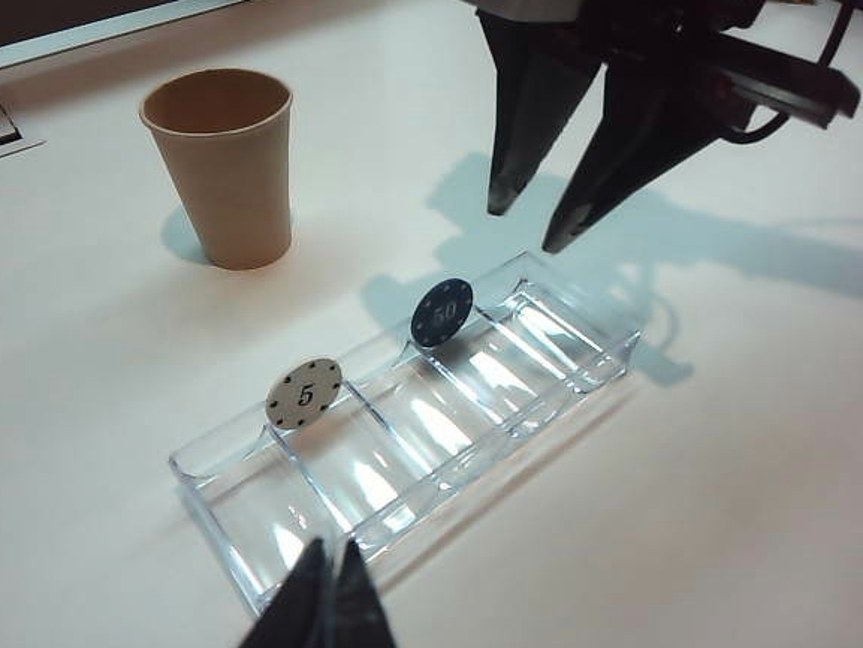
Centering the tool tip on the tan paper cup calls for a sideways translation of 7.3 centimeters left.
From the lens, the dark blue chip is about 33.0 centimeters away.
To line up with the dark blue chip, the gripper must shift right.
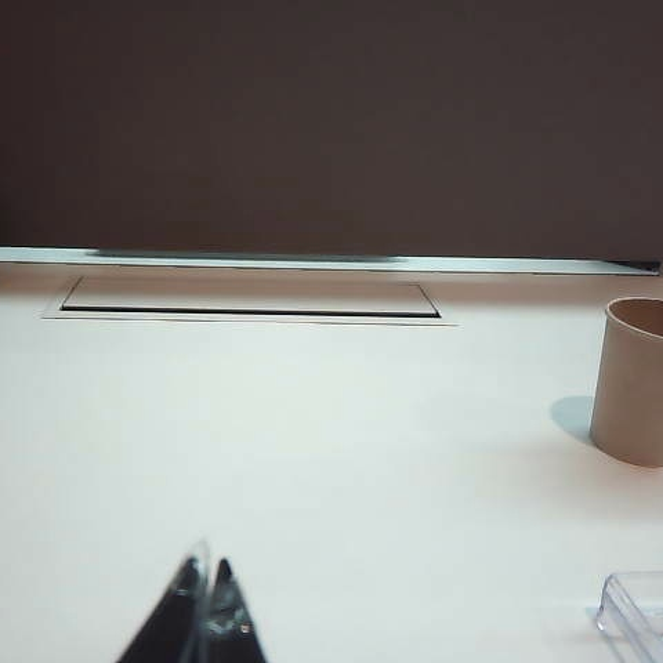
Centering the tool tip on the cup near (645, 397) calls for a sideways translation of 23.8 centimeters right.
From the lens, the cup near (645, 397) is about 38.3 centimeters away.
